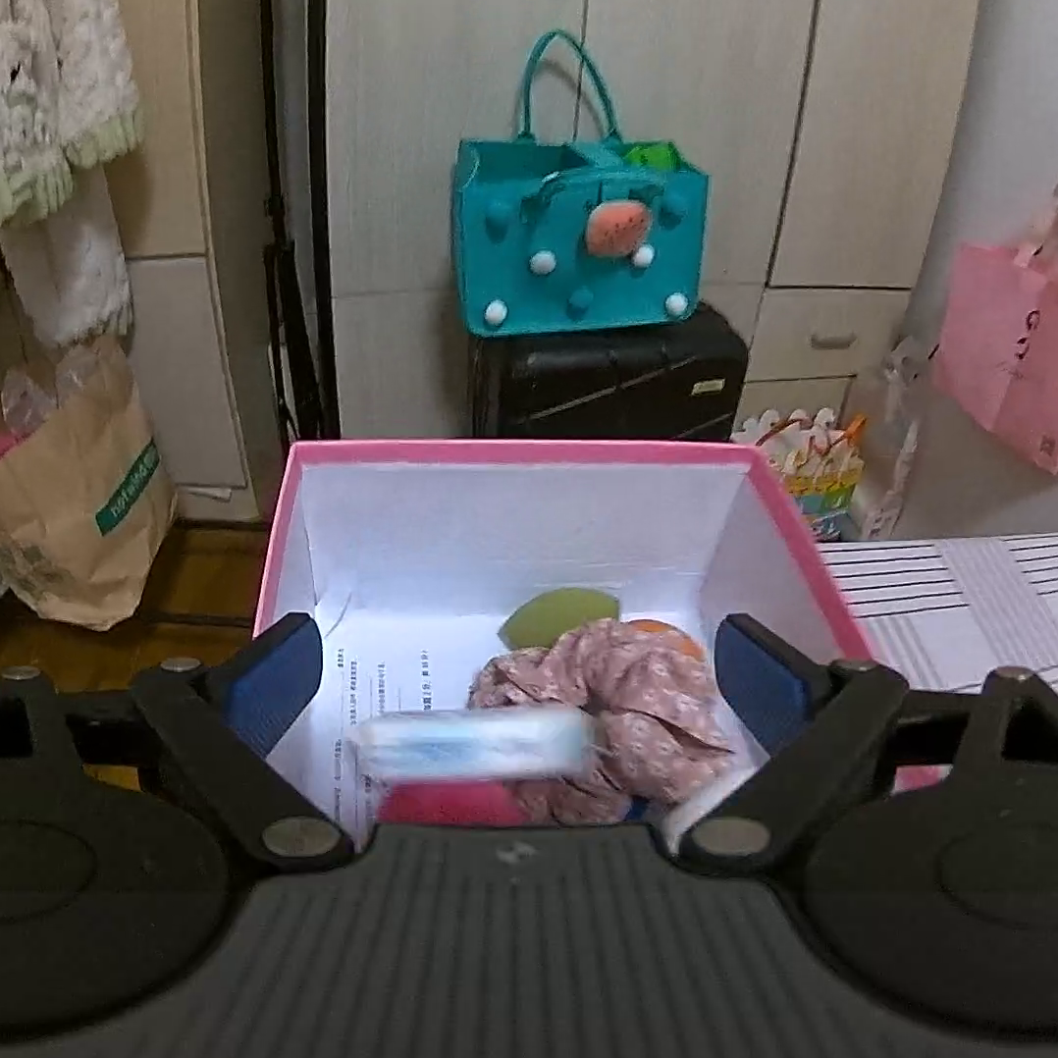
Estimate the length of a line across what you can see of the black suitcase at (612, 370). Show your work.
True size ≈ 35.1 cm
Endpoints: (471, 368), (744, 373)
Size in pixels = √((744 − 471)² + (373 − 368)²) = 273 px
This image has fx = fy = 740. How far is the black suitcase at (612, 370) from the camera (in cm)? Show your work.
Depth = focal length × true size / size in pixels = 740 × 35.1 / 273 = 95.1 cm
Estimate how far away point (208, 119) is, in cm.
88.0
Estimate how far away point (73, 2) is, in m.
0.605
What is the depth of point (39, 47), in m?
0.608
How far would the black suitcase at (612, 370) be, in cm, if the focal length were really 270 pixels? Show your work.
Depth = focal length × true size / size in pixels = 270 × 35.1 / 273 = 34.7 cm
